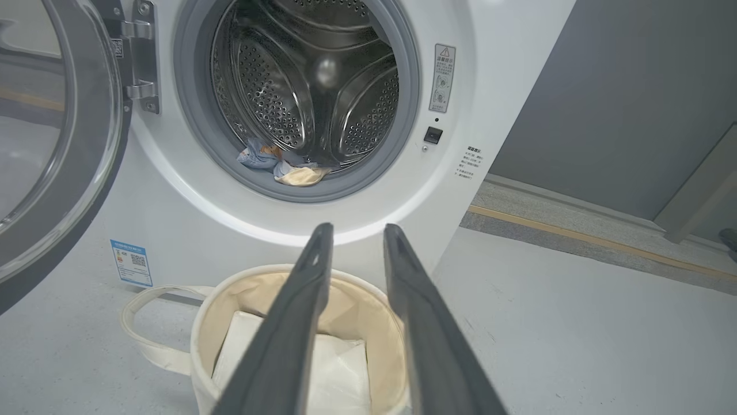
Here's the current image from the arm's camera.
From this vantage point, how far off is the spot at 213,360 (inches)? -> 16.1
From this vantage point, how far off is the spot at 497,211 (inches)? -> 46.3
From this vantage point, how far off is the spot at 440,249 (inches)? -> 19.5
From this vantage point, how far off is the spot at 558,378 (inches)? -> 26.9
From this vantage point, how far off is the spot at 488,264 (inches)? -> 40.1
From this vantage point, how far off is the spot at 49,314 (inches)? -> 19.9
